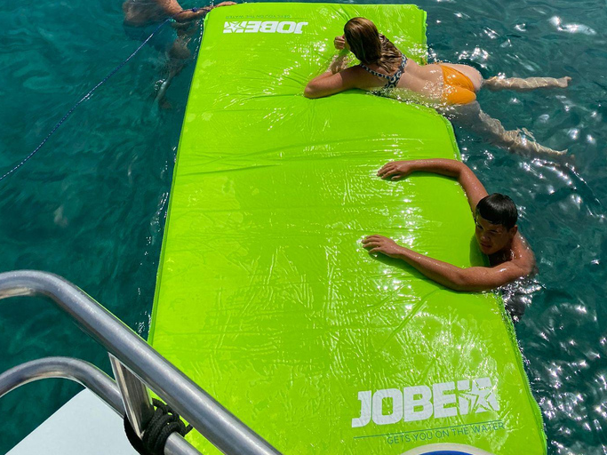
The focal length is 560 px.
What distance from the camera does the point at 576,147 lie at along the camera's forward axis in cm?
411

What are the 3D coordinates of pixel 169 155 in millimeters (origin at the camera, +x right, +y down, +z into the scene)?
(-1032, -550, 4335)

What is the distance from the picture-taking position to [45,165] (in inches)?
176

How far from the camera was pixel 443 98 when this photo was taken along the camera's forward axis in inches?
159

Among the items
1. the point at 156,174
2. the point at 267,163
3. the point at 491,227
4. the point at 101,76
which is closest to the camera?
the point at 491,227

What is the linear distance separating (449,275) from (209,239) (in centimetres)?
135

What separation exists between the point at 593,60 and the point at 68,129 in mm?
4480

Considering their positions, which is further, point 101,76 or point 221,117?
point 101,76

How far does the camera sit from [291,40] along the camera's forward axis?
4394mm

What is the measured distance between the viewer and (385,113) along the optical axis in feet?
12.7

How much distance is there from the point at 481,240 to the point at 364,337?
87 cm

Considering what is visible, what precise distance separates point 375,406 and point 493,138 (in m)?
2.38

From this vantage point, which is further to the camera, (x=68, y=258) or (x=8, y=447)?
(x=68, y=258)

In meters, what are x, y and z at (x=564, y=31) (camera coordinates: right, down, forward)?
(2.38, -1.79, 5.05)

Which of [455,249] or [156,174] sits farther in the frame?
[156,174]

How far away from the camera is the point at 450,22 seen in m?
5.11

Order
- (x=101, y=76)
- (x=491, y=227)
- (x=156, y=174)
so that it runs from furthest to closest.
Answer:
(x=101, y=76) > (x=156, y=174) > (x=491, y=227)

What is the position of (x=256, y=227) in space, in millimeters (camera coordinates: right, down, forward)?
(-273, -3, 3264)

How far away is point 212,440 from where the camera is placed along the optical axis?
1.02m

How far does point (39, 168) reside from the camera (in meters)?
4.45

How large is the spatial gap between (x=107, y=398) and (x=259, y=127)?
2594 millimetres

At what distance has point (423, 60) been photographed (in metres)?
4.35

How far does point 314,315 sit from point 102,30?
4.15 metres
